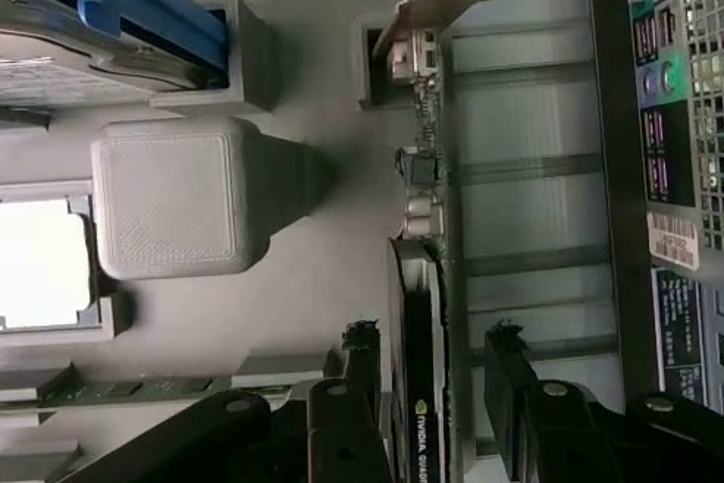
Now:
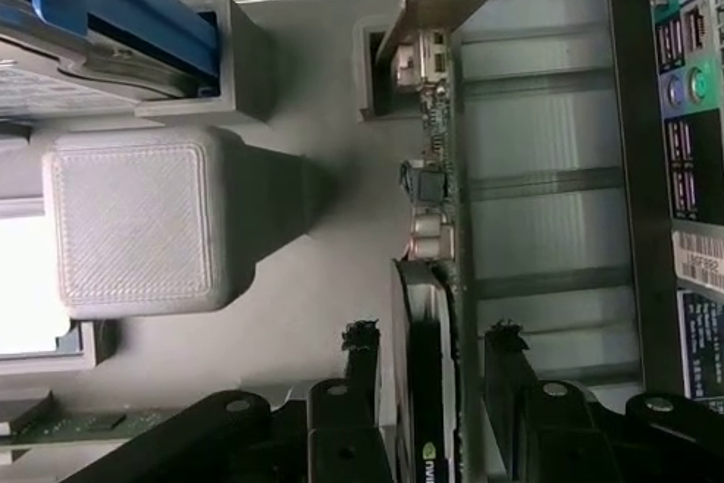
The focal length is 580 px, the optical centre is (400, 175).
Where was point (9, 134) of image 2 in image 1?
[30, 122]
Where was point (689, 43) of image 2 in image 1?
[662, 38]
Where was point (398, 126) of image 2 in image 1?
[393, 115]
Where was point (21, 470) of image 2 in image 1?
[46, 432]
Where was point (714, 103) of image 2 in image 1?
[683, 94]
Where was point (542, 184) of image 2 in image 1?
[528, 169]
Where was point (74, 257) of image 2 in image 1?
[120, 227]
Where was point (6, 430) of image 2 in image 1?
[33, 395]
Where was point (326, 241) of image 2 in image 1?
[326, 221]
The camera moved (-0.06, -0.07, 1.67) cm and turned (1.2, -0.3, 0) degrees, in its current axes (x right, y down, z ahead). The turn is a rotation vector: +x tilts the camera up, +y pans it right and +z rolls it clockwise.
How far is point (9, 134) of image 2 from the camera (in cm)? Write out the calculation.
Match in image 1: (30, 122)
Lens distortion: small
With the camera's turn undone = (30, 122) rotated by (-1.2, 0.3, 0) degrees = (35, 134)
Disparity in x = 35 - 9 = 26 px
Pixels from centre = 35 - 400 = -365 px
Depth = (focal length · move right - pixels from centre · move ahead) / disparity = (580 · (-0.06) - (-365) · 1.67) / 26 = (-34.8 - (-609.55)) / 26 = 574.75 / 26 = 22.1 cm
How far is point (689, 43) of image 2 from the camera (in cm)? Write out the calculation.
Match in image 1: (662, 38)
Lens distortion: small
With the camera's turn undone = (662, 38) rotated by (-1.2, 0.3, 0) degrees = (664, 50)
Disparity in x = 664 - 689 = -25 px
Pixels from centre = 664 - 400 = 264 px
Depth = (focal length · move right - pixels from centre · move ahead) / disparity = (580 · (-0.06) - 264 · 1.67) / (-25) = (-34.8 - 440.88) / (-25) = -475.68 / (-25) = 19.0 cm
